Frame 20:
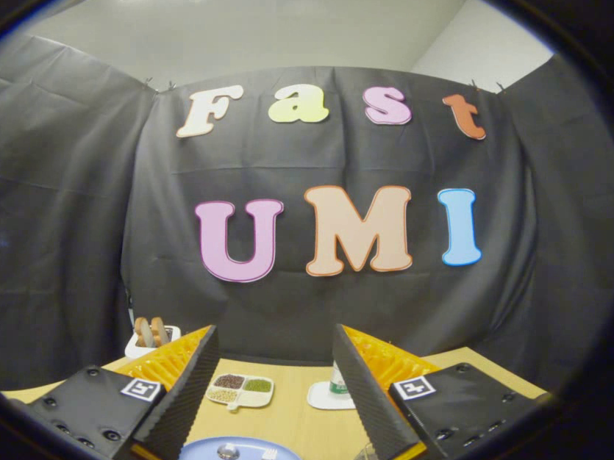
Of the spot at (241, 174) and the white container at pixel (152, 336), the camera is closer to the white container at pixel (152, 336).
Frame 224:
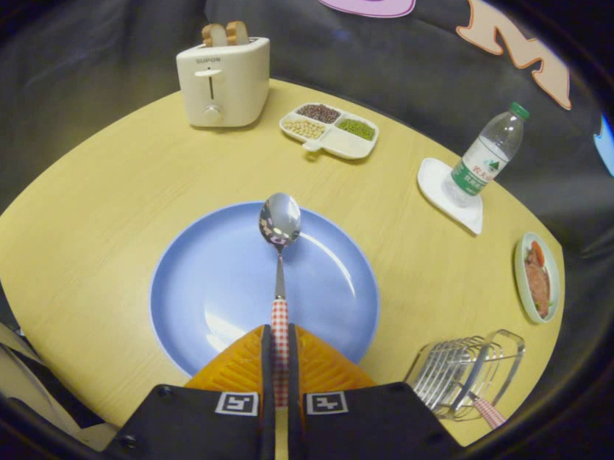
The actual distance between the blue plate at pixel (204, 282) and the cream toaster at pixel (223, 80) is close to twelve inches.
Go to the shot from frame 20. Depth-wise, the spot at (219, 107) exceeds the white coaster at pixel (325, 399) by sixteen inches.
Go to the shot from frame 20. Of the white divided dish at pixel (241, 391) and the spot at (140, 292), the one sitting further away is the spot at (140, 292).
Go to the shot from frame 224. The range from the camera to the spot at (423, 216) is twelve inches.
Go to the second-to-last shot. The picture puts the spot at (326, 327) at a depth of twenty-eight inches.
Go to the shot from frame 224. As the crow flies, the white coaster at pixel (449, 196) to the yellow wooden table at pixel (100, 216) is twenty-one inches.
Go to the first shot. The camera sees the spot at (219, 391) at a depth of seventeen inches.
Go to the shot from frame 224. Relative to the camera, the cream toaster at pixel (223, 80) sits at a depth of ten inches.
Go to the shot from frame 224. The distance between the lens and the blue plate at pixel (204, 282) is eight inches.
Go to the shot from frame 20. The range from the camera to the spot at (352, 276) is twenty-eight inches.
